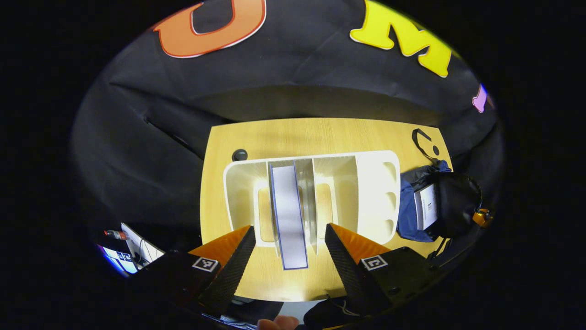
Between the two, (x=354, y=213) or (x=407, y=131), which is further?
(x=407, y=131)

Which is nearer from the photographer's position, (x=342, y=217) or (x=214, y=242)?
(x=214, y=242)

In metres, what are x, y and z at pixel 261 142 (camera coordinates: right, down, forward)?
(-0.109, -0.098, 0.512)

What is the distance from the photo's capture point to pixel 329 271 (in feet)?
1.14

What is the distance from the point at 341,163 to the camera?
305 mm

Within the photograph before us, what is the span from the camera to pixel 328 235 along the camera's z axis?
0.437ft

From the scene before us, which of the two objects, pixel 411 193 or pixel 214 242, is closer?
pixel 214 242

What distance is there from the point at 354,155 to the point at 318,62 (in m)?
0.29

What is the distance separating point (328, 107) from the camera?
462 millimetres

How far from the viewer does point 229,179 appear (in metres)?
0.27

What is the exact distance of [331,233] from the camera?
0.415 feet

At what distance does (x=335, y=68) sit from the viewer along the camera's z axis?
11.75 inches

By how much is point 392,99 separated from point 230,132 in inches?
24.62

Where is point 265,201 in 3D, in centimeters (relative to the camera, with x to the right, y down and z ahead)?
(-8.2, 12.2, 43.1)

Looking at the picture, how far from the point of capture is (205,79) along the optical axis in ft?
1.03

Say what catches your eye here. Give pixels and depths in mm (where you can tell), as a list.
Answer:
- white book [425, 206]
- white bookshelf [375, 192]: 263 mm

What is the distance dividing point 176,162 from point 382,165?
96.3 cm

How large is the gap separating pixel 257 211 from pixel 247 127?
358 mm
